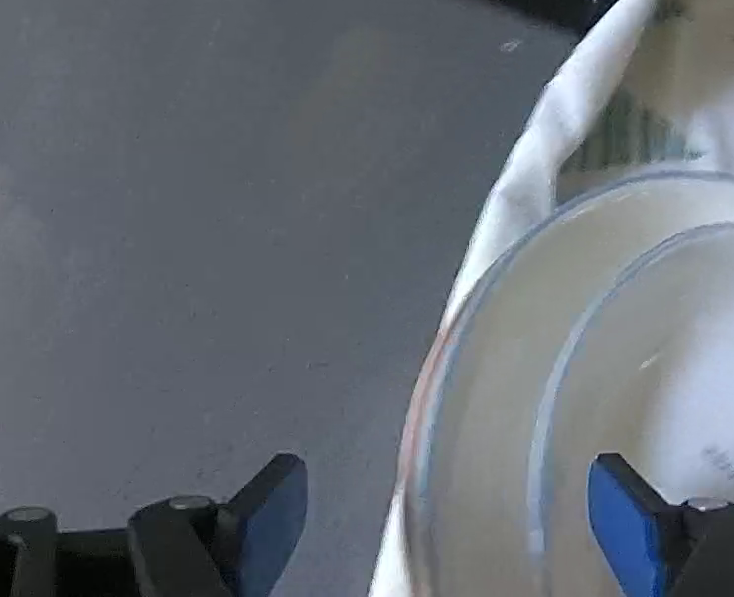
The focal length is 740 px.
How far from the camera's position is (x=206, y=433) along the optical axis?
20.4 centimetres

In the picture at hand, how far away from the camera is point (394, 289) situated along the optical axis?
0.232 m

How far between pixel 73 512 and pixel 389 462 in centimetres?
9.2

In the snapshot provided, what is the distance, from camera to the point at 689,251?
0.205 m

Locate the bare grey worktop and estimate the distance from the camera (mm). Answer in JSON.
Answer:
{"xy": [61, 185], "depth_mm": 224}

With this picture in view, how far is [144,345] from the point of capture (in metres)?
0.210

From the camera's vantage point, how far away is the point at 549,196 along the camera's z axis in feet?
0.760

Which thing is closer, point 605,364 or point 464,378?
point 464,378

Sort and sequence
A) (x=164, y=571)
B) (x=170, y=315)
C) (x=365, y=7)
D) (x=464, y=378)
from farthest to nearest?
(x=365, y=7) > (x=170, y=315) > (x=464, y=378) > (x=164, y=571)

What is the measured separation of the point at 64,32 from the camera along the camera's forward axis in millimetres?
245

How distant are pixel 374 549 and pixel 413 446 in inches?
1.95

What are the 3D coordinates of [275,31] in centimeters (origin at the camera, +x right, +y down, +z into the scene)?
(-3.6, -9.9, 26.2)

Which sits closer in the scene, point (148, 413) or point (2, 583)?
point (2, 583)

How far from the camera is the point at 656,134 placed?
0.276m

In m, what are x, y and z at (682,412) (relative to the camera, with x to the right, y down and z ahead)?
(0.093, 0.034, 0.204)

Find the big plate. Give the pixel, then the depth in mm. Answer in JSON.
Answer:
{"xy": [488, 383], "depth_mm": 173}

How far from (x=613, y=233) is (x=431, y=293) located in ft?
0.205

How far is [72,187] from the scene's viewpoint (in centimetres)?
22.4
